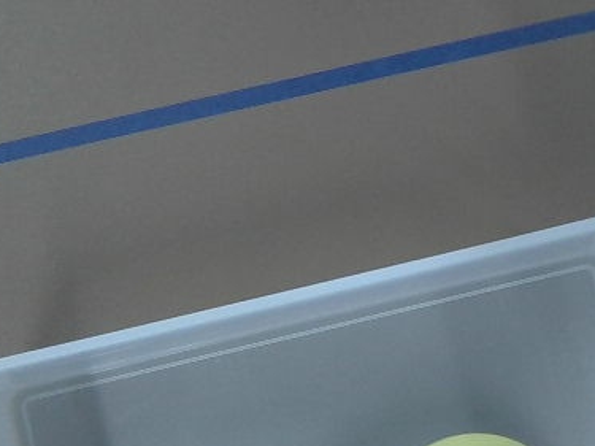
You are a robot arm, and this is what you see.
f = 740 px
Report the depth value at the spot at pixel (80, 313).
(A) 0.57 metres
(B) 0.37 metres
(B) 0.37 metres
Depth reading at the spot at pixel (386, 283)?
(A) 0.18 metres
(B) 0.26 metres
(B) 0.26 metres
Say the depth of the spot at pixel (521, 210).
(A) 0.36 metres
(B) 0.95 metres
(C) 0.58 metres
(A) 0.36 metres
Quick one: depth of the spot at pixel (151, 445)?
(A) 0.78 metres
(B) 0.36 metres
(B) 0.36 metres
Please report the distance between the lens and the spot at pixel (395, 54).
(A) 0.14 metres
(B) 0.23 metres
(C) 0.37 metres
(C) 0.37 metres
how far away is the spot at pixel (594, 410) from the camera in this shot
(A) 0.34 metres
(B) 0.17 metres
(A) 0.34 metres
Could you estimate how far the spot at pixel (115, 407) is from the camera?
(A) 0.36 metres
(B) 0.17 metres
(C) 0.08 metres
(A) 0.36 metres
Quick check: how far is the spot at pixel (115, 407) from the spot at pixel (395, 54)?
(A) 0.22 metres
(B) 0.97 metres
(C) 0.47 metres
(A) 0.22 metres
